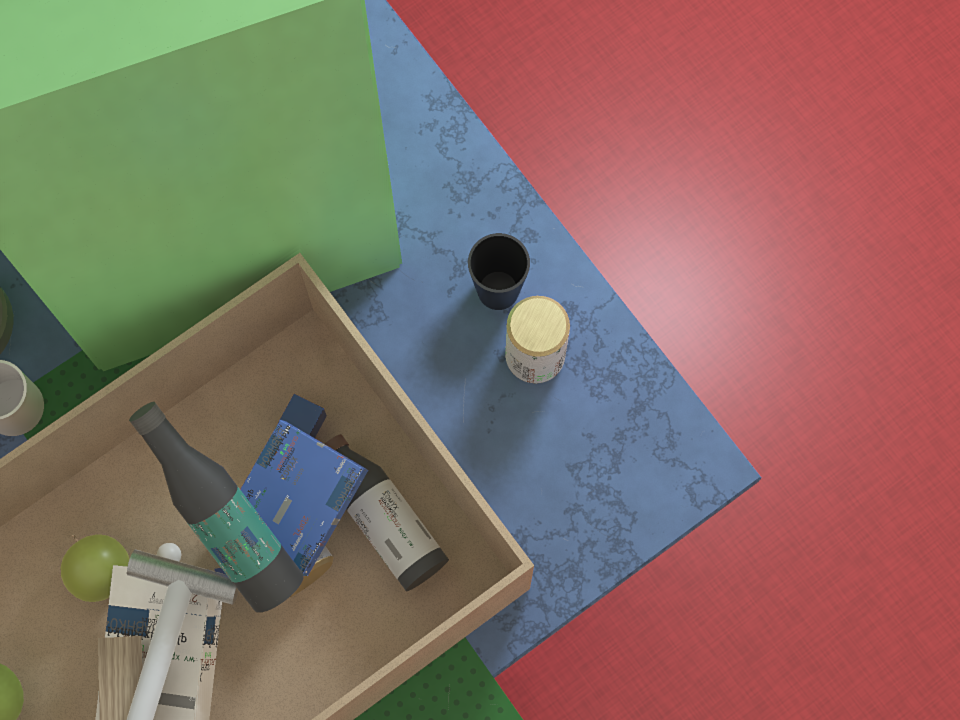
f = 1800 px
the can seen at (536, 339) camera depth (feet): 6
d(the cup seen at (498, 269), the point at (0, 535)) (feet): 2
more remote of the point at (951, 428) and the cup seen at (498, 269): point at (951, 428)
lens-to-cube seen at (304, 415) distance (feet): 6
